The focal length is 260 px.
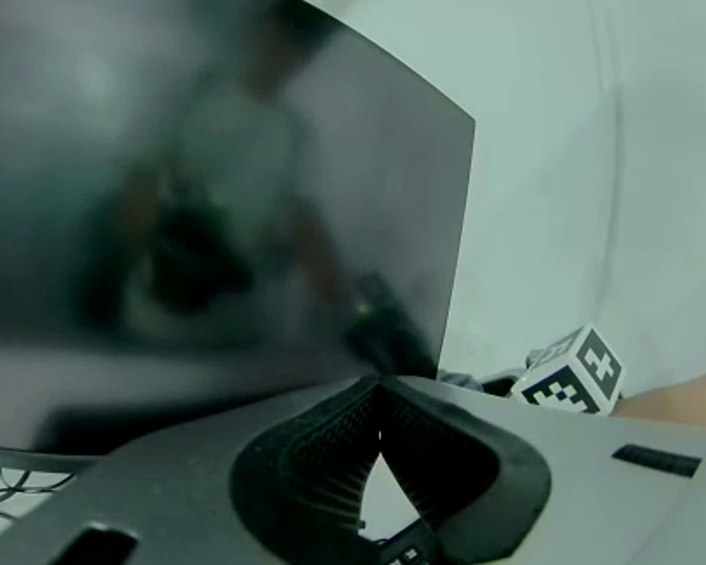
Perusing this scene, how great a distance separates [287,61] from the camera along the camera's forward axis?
142 millimetres

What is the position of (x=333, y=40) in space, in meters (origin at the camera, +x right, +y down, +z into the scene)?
(-0.019, -0.185, 0.153)

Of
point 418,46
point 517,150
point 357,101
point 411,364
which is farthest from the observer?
point 418,46

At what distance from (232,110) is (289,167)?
0.173 feet

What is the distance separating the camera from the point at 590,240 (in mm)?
343

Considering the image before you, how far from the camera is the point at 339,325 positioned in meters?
0.224

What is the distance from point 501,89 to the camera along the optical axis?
477mm

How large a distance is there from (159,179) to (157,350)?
0.341ft

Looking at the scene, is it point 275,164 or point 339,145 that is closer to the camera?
point 275,164

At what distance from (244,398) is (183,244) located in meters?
0.122

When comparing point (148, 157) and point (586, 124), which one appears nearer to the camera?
point (148, 157)

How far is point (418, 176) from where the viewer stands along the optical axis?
235 millimetres

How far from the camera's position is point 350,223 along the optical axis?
0.674 feet

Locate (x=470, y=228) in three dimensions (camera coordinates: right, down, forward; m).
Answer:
(0.276, -0.124, 0.571)

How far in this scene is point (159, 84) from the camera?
0.107 meters

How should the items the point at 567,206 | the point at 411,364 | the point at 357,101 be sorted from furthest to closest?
the point at 567,206
the point at 411,364
the point at 357,101

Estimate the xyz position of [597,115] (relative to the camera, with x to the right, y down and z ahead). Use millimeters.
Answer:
(446, -296, 303)

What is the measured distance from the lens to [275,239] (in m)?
0.175

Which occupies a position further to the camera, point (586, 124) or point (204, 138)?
point (586, 124)

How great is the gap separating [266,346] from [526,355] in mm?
473

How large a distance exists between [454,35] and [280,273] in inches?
38.47

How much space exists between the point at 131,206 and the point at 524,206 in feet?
1.925

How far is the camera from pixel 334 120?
175 mm
